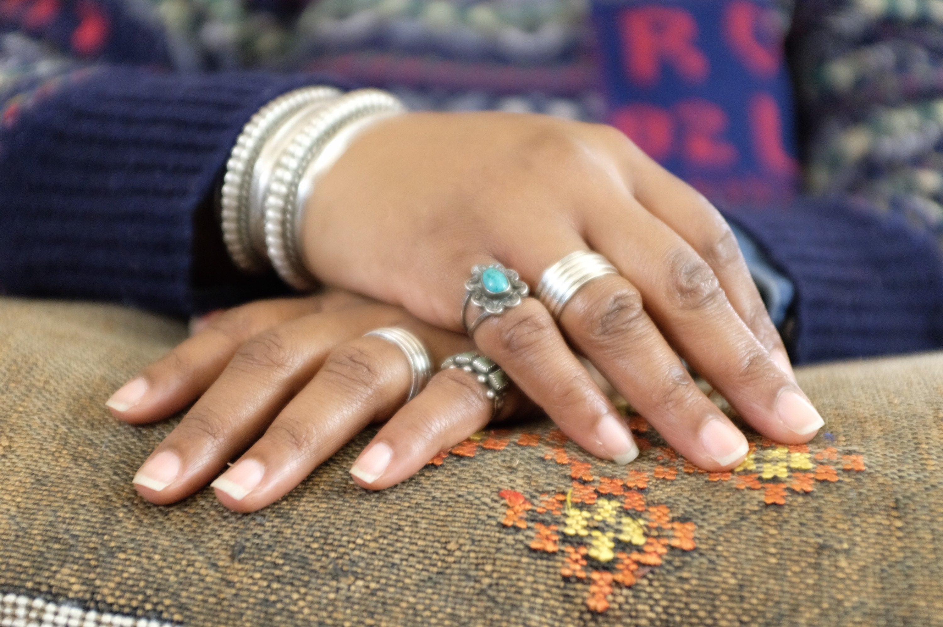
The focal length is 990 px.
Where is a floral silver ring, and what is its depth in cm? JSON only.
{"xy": [491, 293], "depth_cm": 25.8}
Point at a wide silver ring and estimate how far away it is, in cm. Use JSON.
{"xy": [570, 278], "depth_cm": 26.2}
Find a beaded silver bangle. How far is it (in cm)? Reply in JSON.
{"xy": [297, 171], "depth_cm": 31.1}
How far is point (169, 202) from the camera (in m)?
0.316
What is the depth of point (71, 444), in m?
0.243
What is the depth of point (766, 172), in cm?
43.9
